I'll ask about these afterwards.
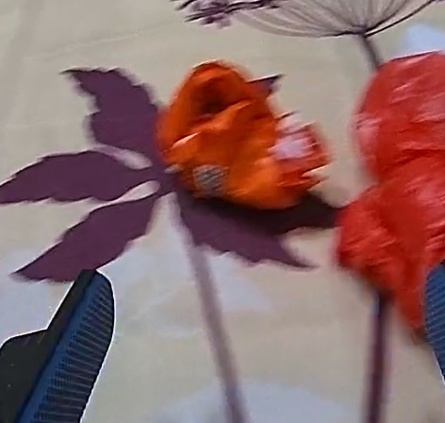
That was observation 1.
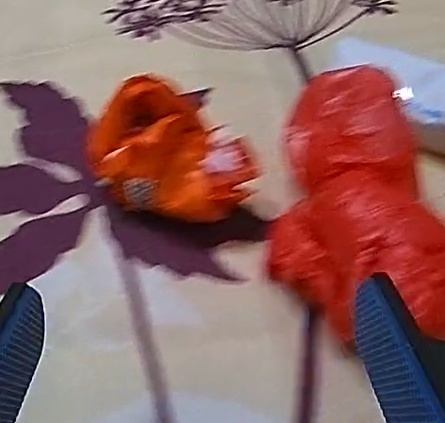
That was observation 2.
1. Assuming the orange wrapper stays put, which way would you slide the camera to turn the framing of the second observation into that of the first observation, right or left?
Left
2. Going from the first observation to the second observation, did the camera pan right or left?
Right
